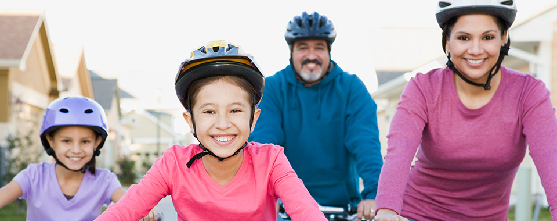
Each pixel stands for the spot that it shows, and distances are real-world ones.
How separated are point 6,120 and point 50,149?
1682cm

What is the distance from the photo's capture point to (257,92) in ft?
11.3

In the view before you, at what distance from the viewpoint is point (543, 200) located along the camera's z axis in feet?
50.1

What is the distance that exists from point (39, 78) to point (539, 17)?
2009cm

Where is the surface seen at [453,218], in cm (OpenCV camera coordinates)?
(105, 64, 360)

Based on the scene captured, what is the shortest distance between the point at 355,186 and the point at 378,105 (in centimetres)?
2346

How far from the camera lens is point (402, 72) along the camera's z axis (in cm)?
2750

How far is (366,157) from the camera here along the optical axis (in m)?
4.50

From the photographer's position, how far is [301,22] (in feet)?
16.3

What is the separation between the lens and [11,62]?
66.0 ft

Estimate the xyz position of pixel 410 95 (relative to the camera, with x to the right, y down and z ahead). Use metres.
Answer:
(0.78, -0.09, 3.55)

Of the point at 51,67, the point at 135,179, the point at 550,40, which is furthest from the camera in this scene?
the point at 135,179

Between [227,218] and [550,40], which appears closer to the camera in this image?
[227,218]

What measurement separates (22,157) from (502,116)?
1753 centimetres

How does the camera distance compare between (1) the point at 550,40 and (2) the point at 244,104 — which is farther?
(1) the point at 550,40

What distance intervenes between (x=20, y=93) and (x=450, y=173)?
21.6 m

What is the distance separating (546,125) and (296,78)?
2222 mm

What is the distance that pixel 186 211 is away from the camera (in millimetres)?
3393

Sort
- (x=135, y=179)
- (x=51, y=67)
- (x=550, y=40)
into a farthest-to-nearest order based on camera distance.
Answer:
(x=135, y=179)
(x=51, y=67)
(x=550, y=40)

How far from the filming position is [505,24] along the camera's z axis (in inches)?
139

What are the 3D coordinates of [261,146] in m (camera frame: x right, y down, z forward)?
(-0.10, 0.22, 3.59)

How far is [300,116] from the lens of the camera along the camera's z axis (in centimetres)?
495

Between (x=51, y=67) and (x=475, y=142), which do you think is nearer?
(x=475, y=142)
